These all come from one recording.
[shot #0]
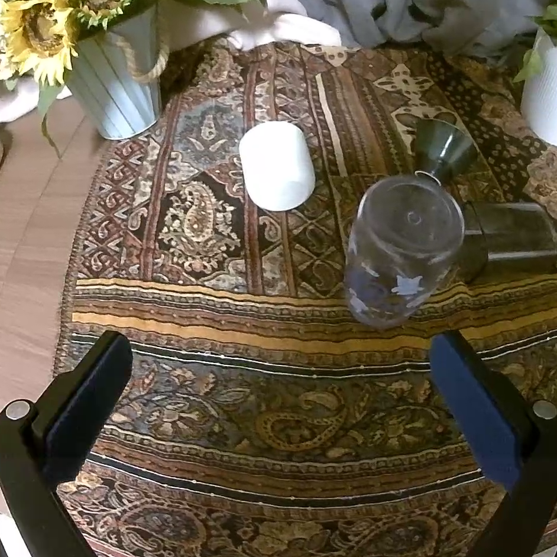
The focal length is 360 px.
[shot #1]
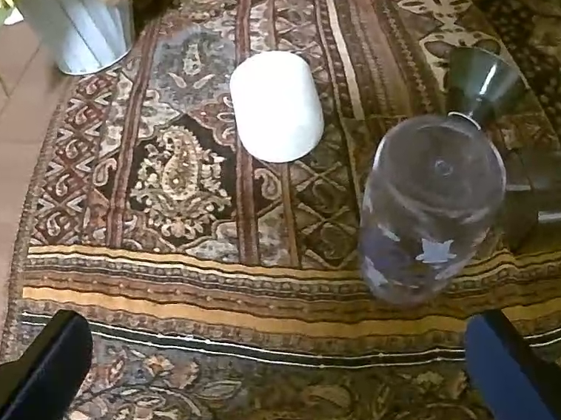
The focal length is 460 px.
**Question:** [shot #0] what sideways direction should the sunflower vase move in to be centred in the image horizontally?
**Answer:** right

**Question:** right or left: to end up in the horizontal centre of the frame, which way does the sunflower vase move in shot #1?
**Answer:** right

